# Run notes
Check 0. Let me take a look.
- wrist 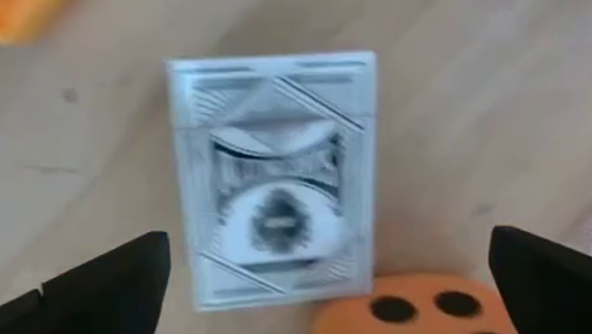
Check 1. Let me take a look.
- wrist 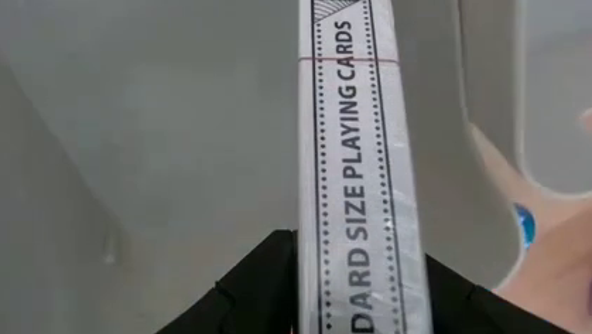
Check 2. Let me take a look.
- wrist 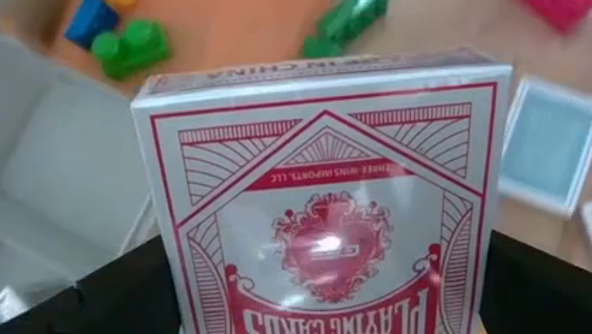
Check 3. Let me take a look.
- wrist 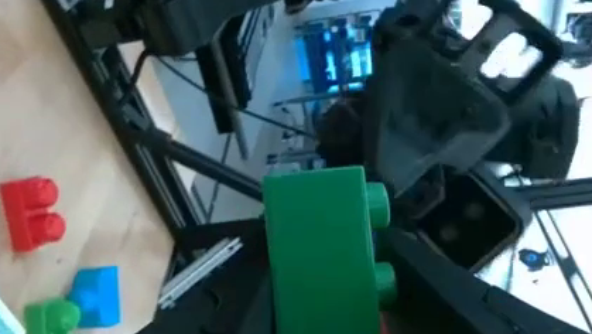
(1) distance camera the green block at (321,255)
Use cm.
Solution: About 8.7 cm
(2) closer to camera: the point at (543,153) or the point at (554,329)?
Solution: The point at (554,329)
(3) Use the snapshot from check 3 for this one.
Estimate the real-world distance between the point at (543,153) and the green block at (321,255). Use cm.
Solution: About 21.5 cm
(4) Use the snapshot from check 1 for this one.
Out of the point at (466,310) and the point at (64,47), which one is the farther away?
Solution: The point at (64,47)
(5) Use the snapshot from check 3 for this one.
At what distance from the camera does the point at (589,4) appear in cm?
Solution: About 347.0 cm
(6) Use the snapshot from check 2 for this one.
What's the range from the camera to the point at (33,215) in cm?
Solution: About 40.0 cm
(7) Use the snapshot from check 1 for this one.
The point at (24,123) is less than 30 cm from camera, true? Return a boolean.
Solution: True
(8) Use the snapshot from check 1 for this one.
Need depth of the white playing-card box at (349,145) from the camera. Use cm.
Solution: About 7.5 cm
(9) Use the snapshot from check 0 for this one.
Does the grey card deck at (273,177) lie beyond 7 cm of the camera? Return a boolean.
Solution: True
